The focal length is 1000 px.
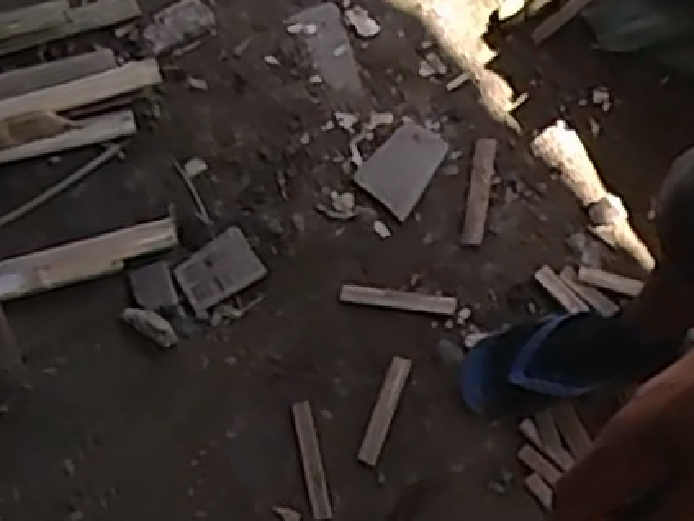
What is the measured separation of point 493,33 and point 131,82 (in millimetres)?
491

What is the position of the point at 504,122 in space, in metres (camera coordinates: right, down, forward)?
(0.211, -0.184, 1.339)

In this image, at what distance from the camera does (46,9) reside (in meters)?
1.342

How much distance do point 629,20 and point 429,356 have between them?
1.705 feet

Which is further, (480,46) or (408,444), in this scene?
(480,46)

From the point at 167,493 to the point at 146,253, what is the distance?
0.303 metres

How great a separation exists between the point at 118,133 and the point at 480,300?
0.533 meters

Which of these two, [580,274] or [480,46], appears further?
[480,46]

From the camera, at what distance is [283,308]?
127.0 cm

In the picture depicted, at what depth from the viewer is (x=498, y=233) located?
4.196ft

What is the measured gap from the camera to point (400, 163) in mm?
1325

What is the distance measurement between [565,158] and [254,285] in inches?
17.22

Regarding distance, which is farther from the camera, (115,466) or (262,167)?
(262,167)

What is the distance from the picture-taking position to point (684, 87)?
1303 mm

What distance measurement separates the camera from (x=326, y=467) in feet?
3.910

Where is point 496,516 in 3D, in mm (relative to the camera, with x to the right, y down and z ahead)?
(174, 298, 1161)

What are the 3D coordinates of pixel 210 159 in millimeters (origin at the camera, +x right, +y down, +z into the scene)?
(-182, -134, 1344)

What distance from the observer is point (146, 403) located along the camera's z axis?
1.236 metres

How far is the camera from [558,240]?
4.161 ft

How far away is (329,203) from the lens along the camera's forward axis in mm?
1320

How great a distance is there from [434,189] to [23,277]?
0.529 m
